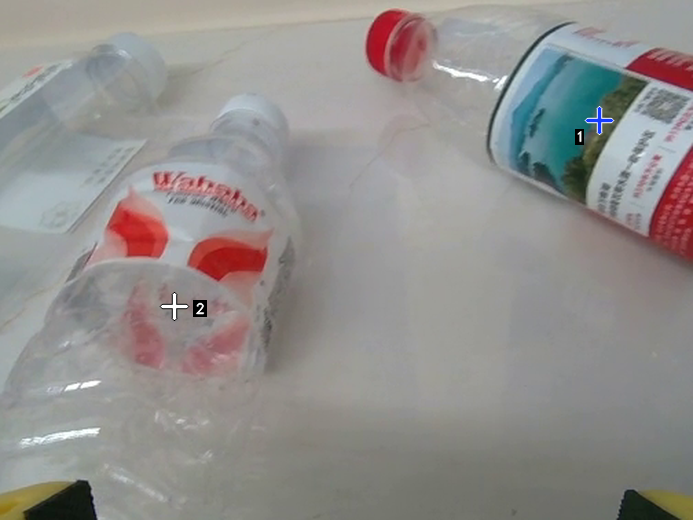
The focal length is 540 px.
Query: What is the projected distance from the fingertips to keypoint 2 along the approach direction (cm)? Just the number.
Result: 7.2
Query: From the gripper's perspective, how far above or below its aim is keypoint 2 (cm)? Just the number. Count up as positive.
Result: 0.5
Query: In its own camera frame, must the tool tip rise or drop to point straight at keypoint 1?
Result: up
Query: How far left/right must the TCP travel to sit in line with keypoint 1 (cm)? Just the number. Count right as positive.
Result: 8.4
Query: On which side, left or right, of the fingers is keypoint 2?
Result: left
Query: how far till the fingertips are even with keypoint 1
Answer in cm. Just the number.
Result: 12.8
